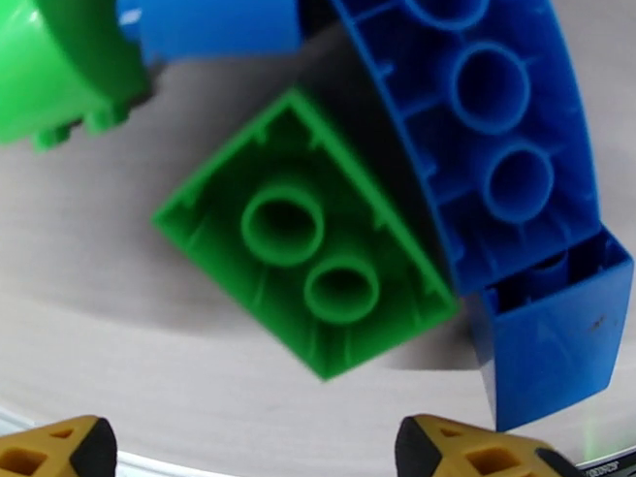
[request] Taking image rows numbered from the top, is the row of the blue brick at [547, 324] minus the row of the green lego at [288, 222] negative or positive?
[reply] positive
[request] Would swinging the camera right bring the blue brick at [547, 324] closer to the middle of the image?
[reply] yes
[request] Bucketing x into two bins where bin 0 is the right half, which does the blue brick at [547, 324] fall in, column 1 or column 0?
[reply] column 0
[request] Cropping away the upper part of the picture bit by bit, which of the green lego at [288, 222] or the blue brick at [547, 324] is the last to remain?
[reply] the blue brick
